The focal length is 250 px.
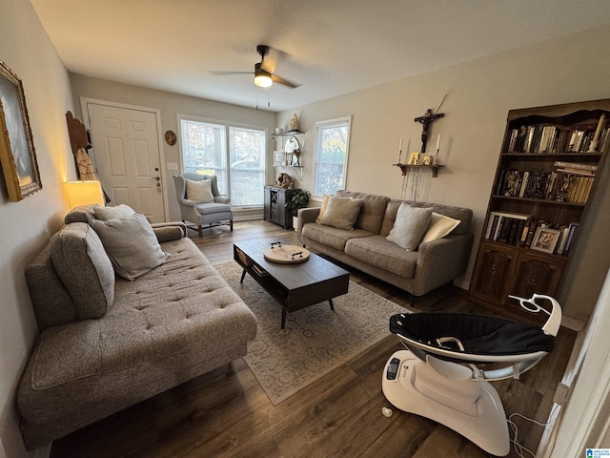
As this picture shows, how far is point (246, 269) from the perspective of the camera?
7.97ft

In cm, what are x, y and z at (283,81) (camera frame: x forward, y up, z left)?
(272, 163, 24)

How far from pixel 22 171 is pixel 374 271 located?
267cm

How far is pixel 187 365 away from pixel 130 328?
0.33m

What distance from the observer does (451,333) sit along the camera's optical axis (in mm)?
1374

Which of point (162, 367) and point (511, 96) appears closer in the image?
point (162, 367)

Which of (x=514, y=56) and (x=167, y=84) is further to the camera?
(x=167, y=84)

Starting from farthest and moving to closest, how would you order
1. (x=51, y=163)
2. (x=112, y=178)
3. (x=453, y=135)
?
(x=112, y=178), (x=453, y=135), (x=51, y=163)

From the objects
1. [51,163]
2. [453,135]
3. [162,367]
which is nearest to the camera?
[162,367]

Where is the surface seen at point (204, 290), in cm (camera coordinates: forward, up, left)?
(158, -39, 64)

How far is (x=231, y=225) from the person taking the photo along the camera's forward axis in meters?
4.54

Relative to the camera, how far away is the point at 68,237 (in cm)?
120

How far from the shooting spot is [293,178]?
204 inches

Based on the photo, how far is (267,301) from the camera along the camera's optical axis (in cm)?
230

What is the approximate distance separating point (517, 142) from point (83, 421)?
3.33 metres

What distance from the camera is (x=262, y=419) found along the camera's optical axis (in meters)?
1.26

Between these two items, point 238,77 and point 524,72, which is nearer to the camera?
point 524,72

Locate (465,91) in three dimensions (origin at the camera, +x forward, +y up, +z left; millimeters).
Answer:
(2566, 1438, -1676)

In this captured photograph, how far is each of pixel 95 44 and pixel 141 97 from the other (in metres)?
1.55

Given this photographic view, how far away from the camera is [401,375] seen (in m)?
1.48

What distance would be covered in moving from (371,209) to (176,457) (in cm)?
292

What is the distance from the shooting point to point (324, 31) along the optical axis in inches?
82.0

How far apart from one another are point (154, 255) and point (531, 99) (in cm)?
343
